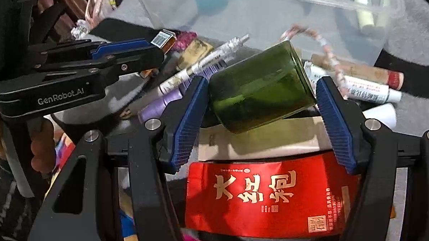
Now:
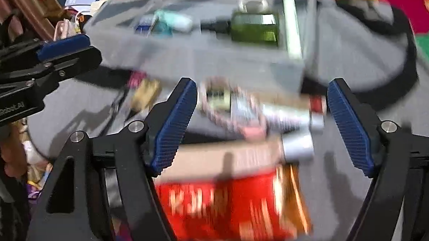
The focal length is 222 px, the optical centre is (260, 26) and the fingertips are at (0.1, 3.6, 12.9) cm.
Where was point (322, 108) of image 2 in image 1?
[399, 84]
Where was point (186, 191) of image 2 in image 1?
[239, 174]
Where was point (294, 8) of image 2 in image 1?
out of view
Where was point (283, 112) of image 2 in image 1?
[361, 82]
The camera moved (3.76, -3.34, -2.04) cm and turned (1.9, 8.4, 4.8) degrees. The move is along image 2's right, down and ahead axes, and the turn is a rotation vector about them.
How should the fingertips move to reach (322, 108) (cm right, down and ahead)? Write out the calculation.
In image 1: (399, 84)
Lens distortion: too large to triangulate
Depth ≈ 18.5 cm
Right of the camera ≈ 5.6 cm
Down from the camera ≈ 7.4 cm
From the fingertips = (right, down, depth) - fingertips = (5.6, 7.4, 18.5) - (0.1, 3.6, 12.9) = (5.5, 3.8, 5.6) cm
Between the fingers? no
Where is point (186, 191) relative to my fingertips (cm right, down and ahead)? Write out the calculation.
In image 1: (239, 174)
Lens distortion: too large to triangulate
Depth ≈ 13.8 cm
Right of the camera ≈ -6.1 cm
Down from the camera ≈ 13.6 cm
From the fingertips = (right, down, depth) - fingertips = (-6.1, 13.6, 13.8) - (0.1, 3.6, 12.9) = (-6.2, 10.0, 0.9) cm
Between the fingers? no
